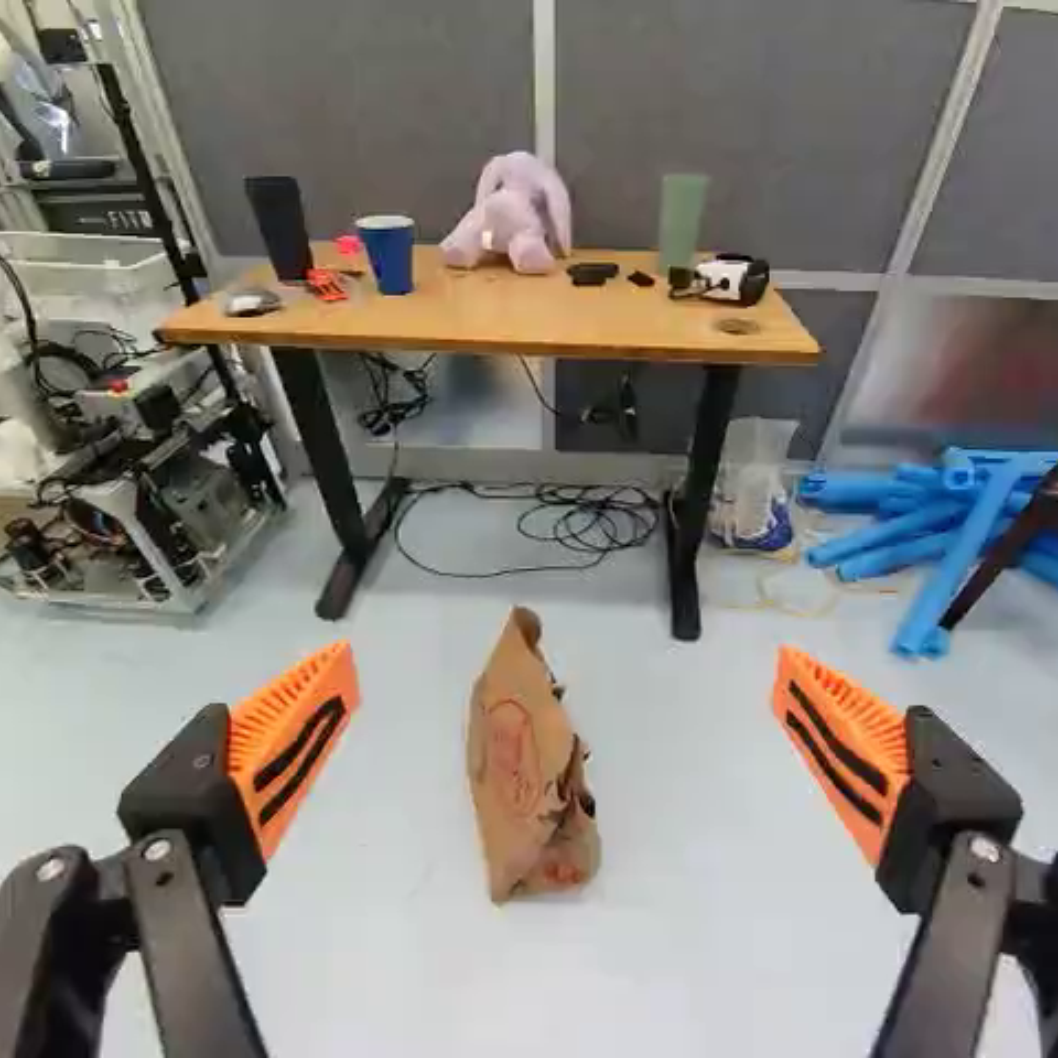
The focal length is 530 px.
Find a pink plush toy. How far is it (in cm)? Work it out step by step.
Position in the image: (512, 214)
Opposite edges: (504, 256), (514, 151)
Span in pixels = sqrt((514 - 504)^2 + (256 - 151)^2) = 105 px
Physical span: about 22.4 cm
Depth = focal length * physical span / span in pixels = 530 * 22.4 / 105 = 113.1 cm
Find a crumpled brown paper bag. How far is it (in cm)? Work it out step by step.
Position in the image: (530, 774)
Opposite edges: (502, 630), (551, 892)
Span in pixels = sqrt((551 - 502)^2 + (892 - 630)^2) = 267 px
Physical span: about 43.6 cm
Depth = focal length * physical span / span in pixels = 530 * 43.6 / 267 = 86.5 cm
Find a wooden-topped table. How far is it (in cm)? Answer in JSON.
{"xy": [501, 329], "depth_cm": 87.1}
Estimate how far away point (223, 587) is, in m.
1.399
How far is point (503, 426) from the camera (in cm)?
160.3
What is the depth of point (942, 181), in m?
1.161
